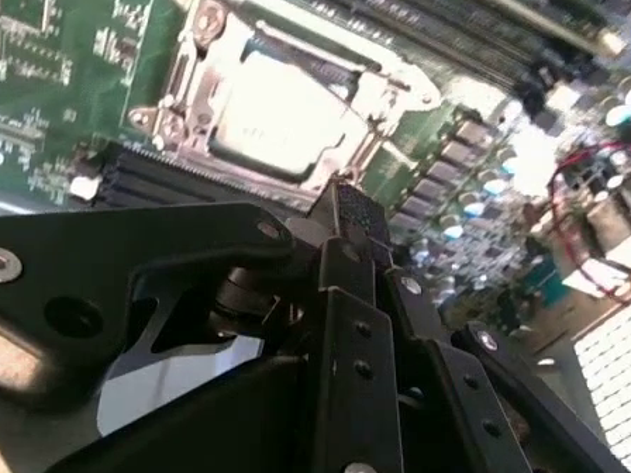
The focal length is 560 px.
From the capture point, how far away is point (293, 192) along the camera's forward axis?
237 millimetres

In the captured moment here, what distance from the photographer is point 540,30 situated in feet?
0.60

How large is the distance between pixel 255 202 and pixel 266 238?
13.4 cm

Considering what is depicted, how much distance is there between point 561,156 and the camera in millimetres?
225

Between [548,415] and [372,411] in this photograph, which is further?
[548,415]

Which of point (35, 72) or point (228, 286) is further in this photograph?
point (35, 72)

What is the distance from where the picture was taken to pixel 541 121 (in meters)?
0.19

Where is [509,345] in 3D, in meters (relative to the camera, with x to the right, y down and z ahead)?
(0.042, 0.024, 0.119)

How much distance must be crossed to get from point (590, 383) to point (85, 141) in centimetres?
23.7

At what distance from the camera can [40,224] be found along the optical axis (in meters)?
0.08

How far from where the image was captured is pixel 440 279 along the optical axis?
278 millimetres

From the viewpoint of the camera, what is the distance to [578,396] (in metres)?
0.24

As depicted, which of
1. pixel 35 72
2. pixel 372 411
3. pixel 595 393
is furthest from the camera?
pixel 595 393

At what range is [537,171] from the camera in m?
0.23

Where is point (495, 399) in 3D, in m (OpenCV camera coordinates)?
(0.029, 0.026, 0.089)

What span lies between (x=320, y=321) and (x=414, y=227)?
6.58 inches

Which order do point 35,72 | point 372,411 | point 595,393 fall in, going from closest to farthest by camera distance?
point 372,411
point 35,72
point 595,393

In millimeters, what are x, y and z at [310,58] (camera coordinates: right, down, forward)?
(-2, -61, 192)

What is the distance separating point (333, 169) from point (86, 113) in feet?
0.32

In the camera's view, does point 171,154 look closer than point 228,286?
No

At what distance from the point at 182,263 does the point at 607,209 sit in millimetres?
204

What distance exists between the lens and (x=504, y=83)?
0.655 feet

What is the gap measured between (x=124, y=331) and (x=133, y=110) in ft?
0.52
